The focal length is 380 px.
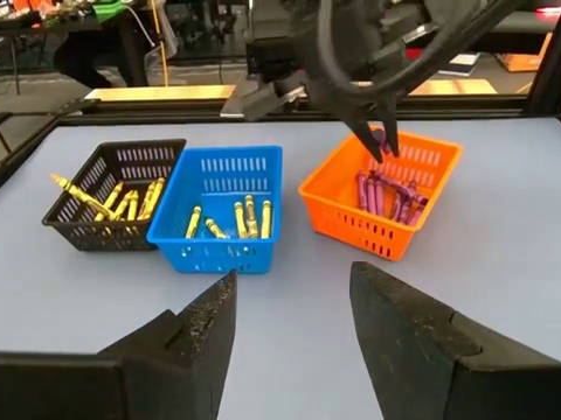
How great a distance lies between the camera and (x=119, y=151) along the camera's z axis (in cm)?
45.6

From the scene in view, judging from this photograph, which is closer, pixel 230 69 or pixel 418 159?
pixel 418 159

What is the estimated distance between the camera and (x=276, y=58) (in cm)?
51.6

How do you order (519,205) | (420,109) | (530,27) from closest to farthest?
(519,205) < (420,109) < (530,27)

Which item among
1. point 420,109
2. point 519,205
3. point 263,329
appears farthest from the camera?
point 420,109

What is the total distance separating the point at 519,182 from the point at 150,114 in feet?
1.70

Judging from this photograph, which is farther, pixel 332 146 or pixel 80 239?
pixel 332 146

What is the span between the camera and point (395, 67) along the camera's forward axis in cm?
27.3

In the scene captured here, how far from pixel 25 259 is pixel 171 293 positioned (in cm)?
17.4

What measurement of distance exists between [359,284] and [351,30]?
0.620 feet

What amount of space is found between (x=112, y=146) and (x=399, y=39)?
34.4 centimetres

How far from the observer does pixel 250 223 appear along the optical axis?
0.40 m

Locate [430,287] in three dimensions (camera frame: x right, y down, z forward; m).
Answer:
(0.129, 0.067, 0.336)

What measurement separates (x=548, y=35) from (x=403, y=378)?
84.7 cm

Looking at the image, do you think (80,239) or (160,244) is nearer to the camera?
(160,244)

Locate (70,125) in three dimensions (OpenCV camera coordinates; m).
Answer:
(-0.347, -0.140, 0.598)

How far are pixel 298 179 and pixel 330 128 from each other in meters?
0.13

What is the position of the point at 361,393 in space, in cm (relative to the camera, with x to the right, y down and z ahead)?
(5.6, 12.9, 26.7)

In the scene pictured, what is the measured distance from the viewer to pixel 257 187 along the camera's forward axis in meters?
0.44

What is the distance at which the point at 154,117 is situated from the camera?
0.59m

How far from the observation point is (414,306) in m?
0.08

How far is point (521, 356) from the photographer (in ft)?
0.19

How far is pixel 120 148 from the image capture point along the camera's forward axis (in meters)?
0.46
